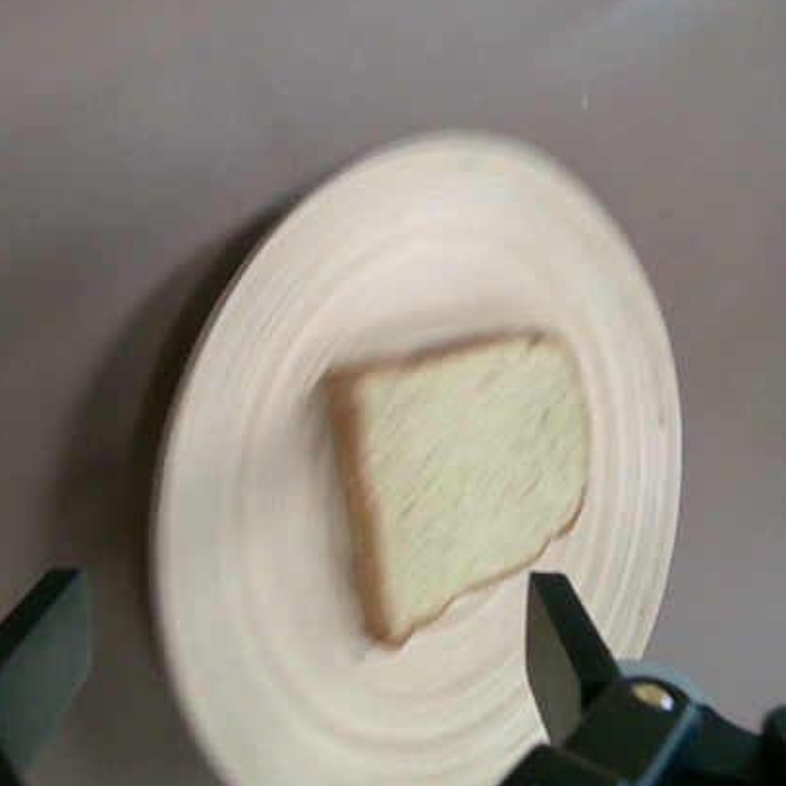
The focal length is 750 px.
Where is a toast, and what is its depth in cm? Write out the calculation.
Pixel: (466, 470)
Edge pixels: (448, 349), (487, 583)
Apparent span = sqrt((487 - 448)^2 + (583 - 349)^2) = 237 px
Real span: about 11.0 cm
Distance = focal length * real span / apparent span = 750 * 11.0 / 237 = 34.8 cm
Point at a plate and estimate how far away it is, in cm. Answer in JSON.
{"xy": [253, 499], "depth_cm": 27.8}
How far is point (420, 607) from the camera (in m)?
0.316
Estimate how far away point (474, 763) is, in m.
0.348
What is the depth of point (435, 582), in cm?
32.3
